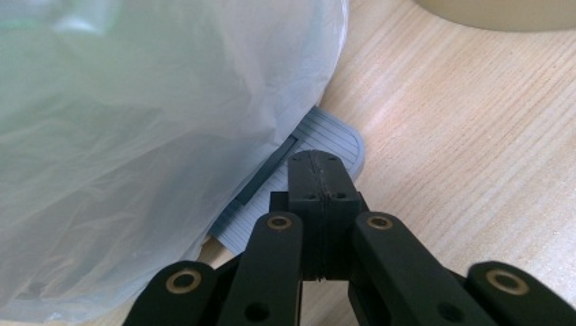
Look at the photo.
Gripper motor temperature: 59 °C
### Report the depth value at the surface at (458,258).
Estimated at 9.8 centimeters.

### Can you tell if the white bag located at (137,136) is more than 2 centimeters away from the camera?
yes

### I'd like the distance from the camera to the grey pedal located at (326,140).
12.1 centimeters, roughly.

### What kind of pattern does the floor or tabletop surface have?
It has a pale wood-grain pattern with fine streaks.

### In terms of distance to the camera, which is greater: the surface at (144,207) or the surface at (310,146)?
I'd go with the surface at (310,146).

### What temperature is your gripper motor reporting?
My gripper motor is reporting 59 °C.

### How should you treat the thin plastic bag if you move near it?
Gently, without snagging or tearing it

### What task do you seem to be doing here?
Possibly pressing or gripping a ridged grey part

